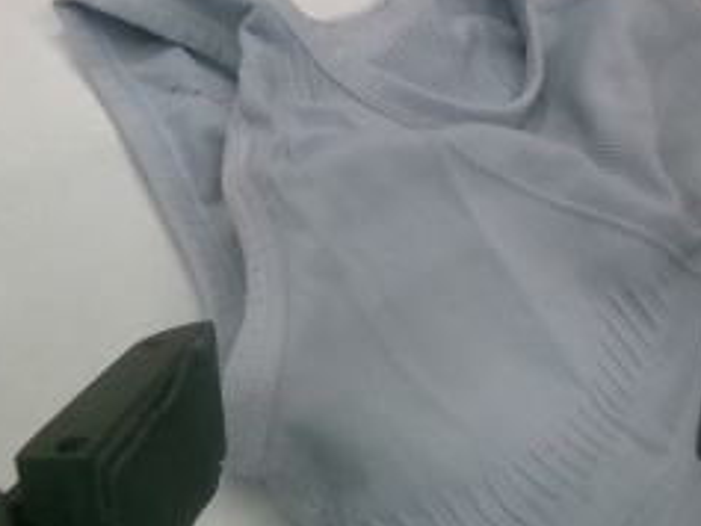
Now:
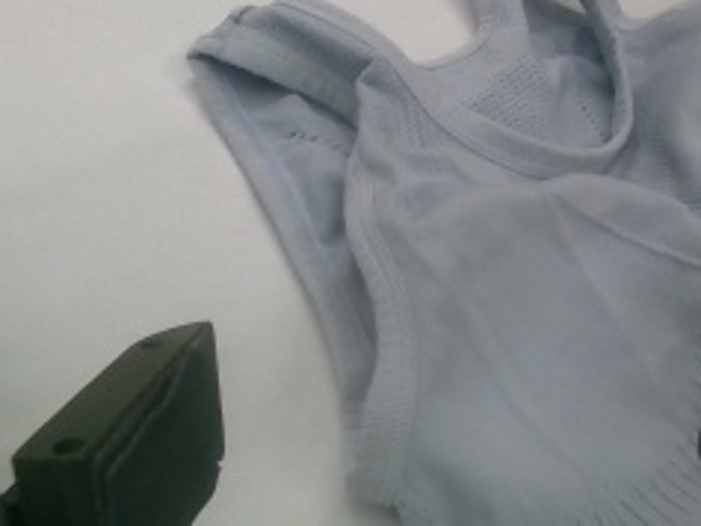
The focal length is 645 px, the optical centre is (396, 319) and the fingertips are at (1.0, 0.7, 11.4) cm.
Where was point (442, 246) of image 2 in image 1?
[320, 197]
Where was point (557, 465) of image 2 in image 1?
[443, 427]
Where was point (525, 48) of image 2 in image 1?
[429, 3]
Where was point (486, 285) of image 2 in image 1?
[369, 237]
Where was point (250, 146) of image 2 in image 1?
[125, 101]
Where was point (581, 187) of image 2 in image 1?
[477, 137]
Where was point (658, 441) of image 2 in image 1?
[557, 402]
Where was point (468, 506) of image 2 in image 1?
[342, 473]
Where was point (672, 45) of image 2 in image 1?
[583, 2]
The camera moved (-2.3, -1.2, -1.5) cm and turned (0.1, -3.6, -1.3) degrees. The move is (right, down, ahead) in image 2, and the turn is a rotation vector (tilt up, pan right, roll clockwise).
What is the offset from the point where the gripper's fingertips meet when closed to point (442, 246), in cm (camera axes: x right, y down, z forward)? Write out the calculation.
In image 1: (320, 197)
Lens distortion: small
Without the rotation = (320, 197) rotated by (-0.1, 3.6, 1.3) degrees = (364, 198)
Parallax in x = 364 − 442 = -78 px
Pixels from centre = 364 − 396 = -32 px
Depth = (focal length × move right − pixels from centre × move ahead) / parallax = (645 × (-2.3) − (-32) × (-1.5)) / (-78) = (-1483.5 − 48) / (-78) = -1531.5 / (-78) = 19.6 cm
Right of the camera = (x − centre x) × depth / focal length = (442 − 396) × 19.6 / 645 = 1.4 cm
Down from the camera = (y − centre y) × depth / focal length = (246 − 319) × 19.6 / 645 = -2.2 cm
From the fingertips = (right, down, depth) − fingertips = (1.4, -2.2, 19.6) − (1.0, 0.7, 11.4) = (0.4, -2.9, 8.2) cm
Between the fingers? no
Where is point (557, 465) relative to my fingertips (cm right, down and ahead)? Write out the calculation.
In image 1: (443, 427)
Lens distortion: small
Without the rotation = (443, 427) rotated by (-0.1, 3.6, 1.3) degrees = (481, 430)
Parallax in x = 481 − 557 = -76 px
Pixels from centre = 481 − 396 = 85 px
Depth = (focal length × move right − pixels from centre × move ahead) / parallax = (645 × (-2.3) − 85 × (-1.5)) / (-76) = (-1483.5 − (-127.5)) / (-76) = -1356 / (-76) = 17.8 cm
Right of the camera = (x − centre x) × depth / focal length = (557 − 396) × 17.8 / 645 = 4.4 cm
Down from the camera = (y − centre y) × depth / focal length = (465 − 319) × 17.8 / 645 = 4.0 cm
From the fingertips = (right, down, depth) − fingertips = (4.4, 4.0, 17.8) − (1.0, 0.7, 11.4) = (3.4, 3.3, 6.4) cm
Between the fingers? no
